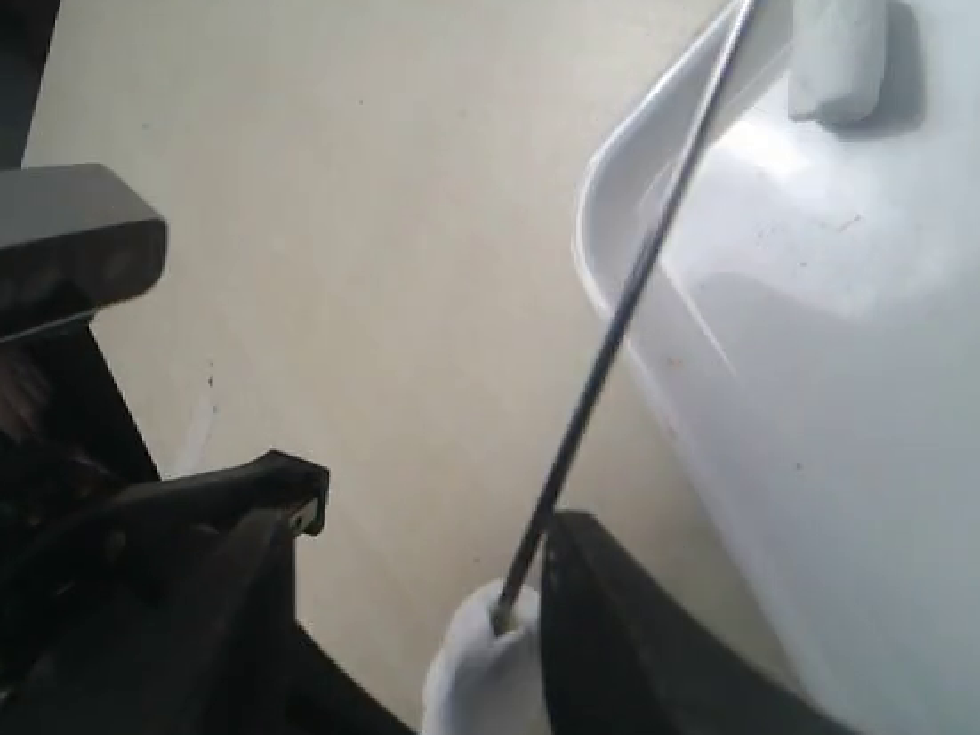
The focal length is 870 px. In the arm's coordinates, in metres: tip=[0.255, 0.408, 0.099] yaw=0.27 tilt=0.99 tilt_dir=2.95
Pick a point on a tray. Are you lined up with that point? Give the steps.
Tray: at (854, 397)
Going straight down, the gripper lands at: (835, 508)
Gap right in the picture: about 0.004 m
Gap up in the picture: about 0.024 m
Picture right, in the arm's axes = (cos(yaw), sin(yaw)) = (cos(0.27), sin(0.27)) = (0.964, 0.267)
Picture up, in the arm's axes = (-sin(yaw), cos(yaw)) = (-0.267, 0.964)
Move = gap right * picture right + gap up * picture up = 0.004 * (0.964, 0.267) + 0.024 * (-0.267, 0.964) = (-0.003, 0.024) m
New position = tip + move = (0.255, 0.408) + (-0.003, 0.024) = (0.252, 0.432) m
Distance to move = sqrt((-0.003)^2 + 0.024^2) = 0.024 m
Lined up (within 0.02 m)? 0.024 >= 0.02, so no
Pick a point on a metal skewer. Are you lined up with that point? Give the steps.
Metal skewer: at (621, 315)
Going straight down, the gripper lands at: (835, 508)
Gap right in the picture: about -0.050 m
Gap up in the picture: about 0.042 m
Picture right, in the arm's axes = (cos(yaw), sin(yaw)) = (cos(0.27), sin(0.27)) = (0.964, 0.267)
Picture up, in the arm's axes = (-sin(yaw), cos(yaw)) = (-0.267, 0.964)
Move = gap right * picture right + gap up * picture up = -0.050 * (0.964, 0.267) + 0.042 * (-0.267, 0.964) = (-0.059, 0.027) m
New position = tip + move = (0.255, 0.408) + (-0.059, 0.027) = (0.196, 0.435) m
Distance to move = sqrt((-0.059)^2 + 0.027^2) = 0.065 m
Lined up (within 0.02 m)? 0.065 >= 0.02, so no
